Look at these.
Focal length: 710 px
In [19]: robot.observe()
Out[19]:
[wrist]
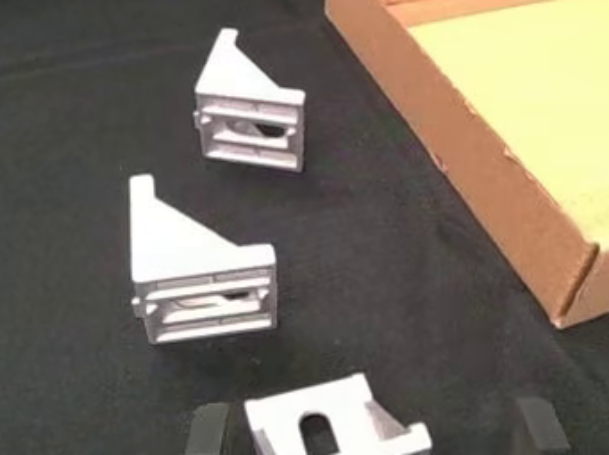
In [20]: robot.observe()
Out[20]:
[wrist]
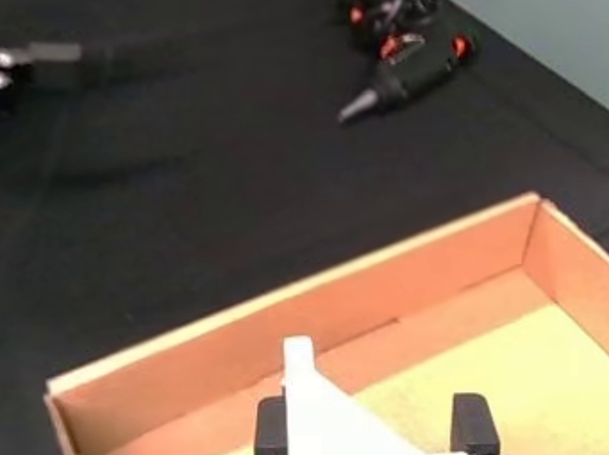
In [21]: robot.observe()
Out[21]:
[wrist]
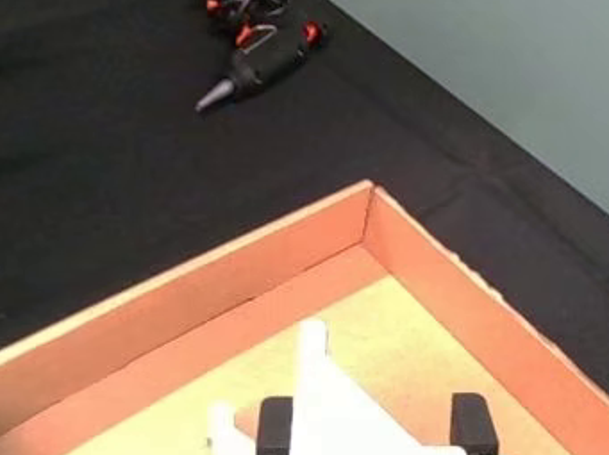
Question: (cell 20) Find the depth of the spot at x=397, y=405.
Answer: 261 mm.

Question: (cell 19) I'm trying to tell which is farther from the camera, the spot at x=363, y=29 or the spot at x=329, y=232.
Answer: The spot at x=363, y=29.

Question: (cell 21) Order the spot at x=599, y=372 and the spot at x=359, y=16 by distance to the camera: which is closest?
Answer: The spot at x=599, y=372.

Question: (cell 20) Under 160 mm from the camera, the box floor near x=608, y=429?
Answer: No.

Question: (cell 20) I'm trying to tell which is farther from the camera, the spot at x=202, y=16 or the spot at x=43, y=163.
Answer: The spot at x=202, y=16.

